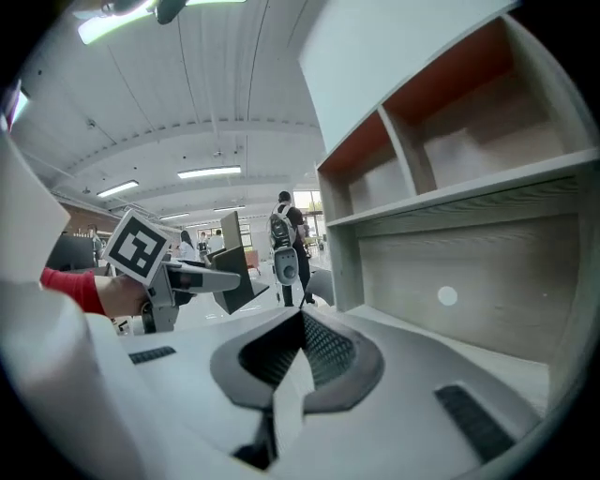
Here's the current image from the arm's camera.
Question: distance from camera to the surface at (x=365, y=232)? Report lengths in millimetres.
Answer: 462

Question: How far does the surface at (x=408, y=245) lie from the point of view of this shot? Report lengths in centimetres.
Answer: 32.5

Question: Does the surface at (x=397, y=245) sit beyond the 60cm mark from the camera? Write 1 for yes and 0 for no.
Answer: 0

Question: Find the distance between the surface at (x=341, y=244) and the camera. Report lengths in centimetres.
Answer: 47.9

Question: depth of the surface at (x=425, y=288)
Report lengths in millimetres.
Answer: 284

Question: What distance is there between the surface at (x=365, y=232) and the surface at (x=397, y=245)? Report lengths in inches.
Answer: 5.0

